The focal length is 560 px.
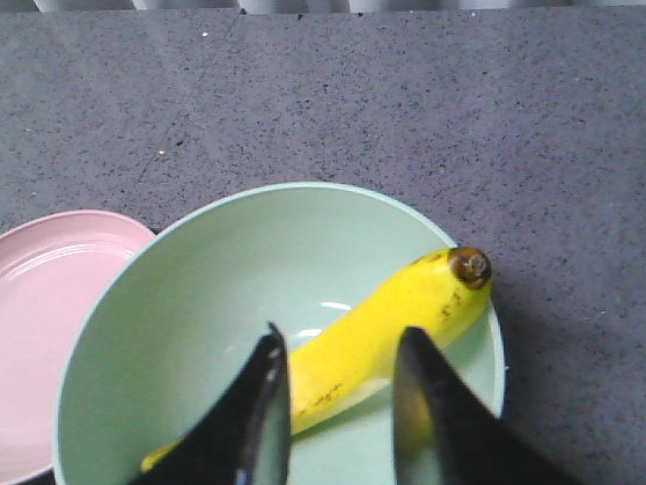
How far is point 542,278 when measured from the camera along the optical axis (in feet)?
1.149

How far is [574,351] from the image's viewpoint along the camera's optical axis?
319 millimetres

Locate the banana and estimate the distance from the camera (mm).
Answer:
[419,299], 237 mm

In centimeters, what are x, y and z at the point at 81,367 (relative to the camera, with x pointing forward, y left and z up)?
(27.7, 11.5, -5.9)

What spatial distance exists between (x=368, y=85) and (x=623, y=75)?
8.00 inches

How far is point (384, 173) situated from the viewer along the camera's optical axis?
1.416 feet

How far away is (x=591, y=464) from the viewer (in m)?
0.284

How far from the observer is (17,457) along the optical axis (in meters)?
0.347

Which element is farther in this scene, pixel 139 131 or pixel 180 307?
pixel 139 131

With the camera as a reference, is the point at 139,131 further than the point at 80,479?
Yes

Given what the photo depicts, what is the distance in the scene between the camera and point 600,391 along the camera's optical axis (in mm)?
304

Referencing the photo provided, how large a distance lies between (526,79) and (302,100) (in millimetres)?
191

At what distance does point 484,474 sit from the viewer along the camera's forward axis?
0.220 ft

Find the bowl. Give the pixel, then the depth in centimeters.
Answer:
(164,333), 31.8 centimeters

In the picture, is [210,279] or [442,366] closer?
[442,366]

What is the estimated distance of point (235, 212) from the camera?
0.311 meters

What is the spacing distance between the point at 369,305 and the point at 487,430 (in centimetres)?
18.3

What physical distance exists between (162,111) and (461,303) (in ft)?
1.325

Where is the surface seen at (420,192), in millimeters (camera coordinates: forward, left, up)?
(412, -72, 36)
